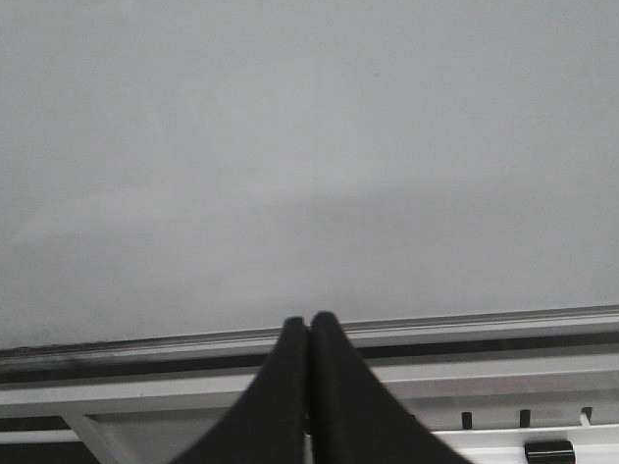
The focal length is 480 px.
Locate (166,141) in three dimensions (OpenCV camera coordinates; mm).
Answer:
(-71, -45, 237)

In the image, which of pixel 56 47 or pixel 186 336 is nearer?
pixel 56 47

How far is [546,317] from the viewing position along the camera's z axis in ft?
0.92

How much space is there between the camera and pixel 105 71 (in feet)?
0.72

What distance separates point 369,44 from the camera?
201 mm

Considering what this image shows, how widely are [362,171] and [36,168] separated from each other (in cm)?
17.0

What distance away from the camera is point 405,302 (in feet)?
0.94

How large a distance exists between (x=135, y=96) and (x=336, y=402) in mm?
194

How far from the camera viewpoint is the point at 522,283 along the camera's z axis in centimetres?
26.9

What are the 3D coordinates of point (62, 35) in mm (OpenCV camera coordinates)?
(-109, -86, 212)

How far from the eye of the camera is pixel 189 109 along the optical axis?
22.6 cm

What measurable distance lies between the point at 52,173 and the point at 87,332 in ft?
0.40

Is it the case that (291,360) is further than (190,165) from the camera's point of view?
No

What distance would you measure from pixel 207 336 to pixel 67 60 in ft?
0.59

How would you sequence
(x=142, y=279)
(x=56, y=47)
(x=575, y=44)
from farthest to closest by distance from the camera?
(x=142, y=279) → (x=56, y=47) → (x=575, y=44)

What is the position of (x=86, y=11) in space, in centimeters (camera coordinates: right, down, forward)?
(-9.5, -9.4, 20.5)

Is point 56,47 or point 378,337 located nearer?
point 56,47

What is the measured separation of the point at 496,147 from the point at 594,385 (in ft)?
0.62

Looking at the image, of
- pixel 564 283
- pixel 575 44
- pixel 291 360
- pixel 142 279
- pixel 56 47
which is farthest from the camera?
pixel 142 279

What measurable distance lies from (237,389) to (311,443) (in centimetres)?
25.7

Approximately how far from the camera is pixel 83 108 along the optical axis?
0.23 m

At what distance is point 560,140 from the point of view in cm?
21.7

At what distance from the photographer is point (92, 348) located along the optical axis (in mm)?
336
